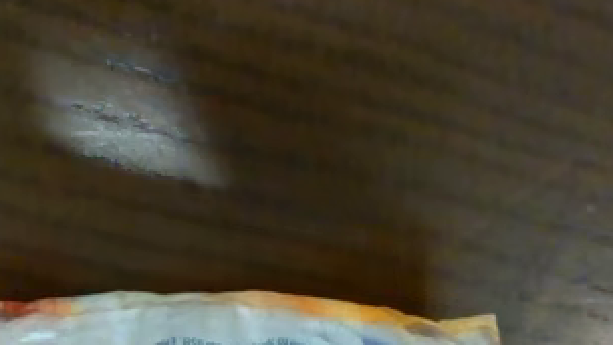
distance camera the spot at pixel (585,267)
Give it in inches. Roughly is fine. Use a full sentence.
The estimated depth of the spot at pixel (585,267) from the camera is 4 in.
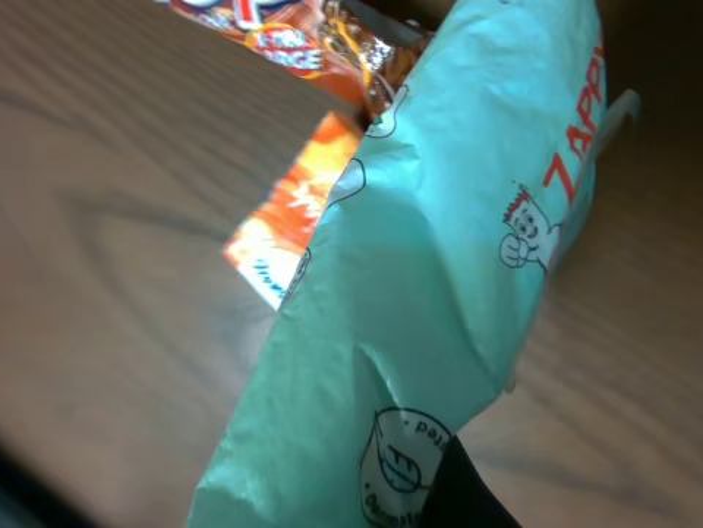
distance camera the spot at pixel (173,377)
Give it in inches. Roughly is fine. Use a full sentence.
The estimated depth of the spot at pixel (173,377) from the camera is 9 in.
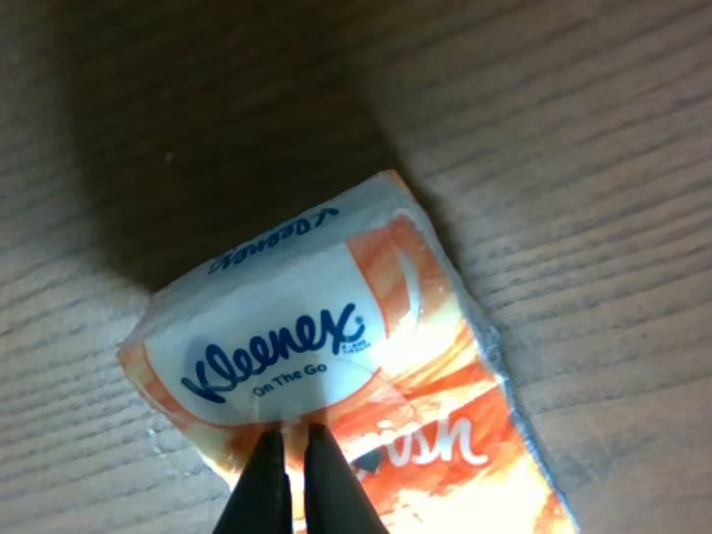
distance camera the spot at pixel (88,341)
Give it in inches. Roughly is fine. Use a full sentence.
The estimated depth of the spot at pixel (88,341) from the camera is 4 in.
